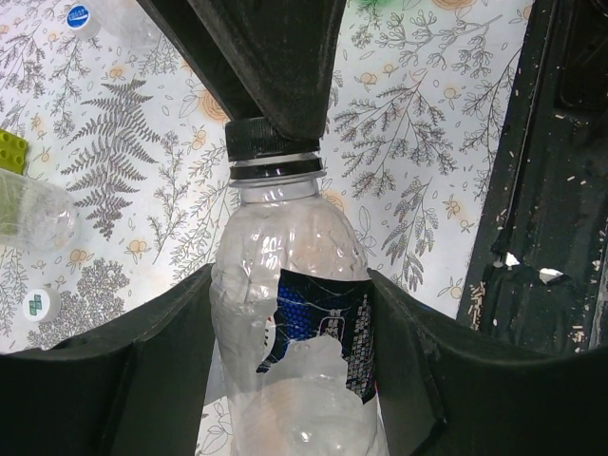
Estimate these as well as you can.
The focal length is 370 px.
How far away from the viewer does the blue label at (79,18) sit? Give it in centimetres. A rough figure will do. The blue label at (79,18) has a depth from the camera of 37 centimetres.
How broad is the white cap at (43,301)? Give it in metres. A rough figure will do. A gripper closing on the white cap at (43,301) needs an opening of about 0.03 metres.
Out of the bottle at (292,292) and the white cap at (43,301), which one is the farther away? Seen from the camera, of the bottle at (292,292) and the white cap at (43,301) the further one is the white cap.
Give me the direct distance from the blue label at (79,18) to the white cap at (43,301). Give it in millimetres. The direct distance between the blue label at (79,18) and the white cap at (43,301) works out to 278 millimetres.
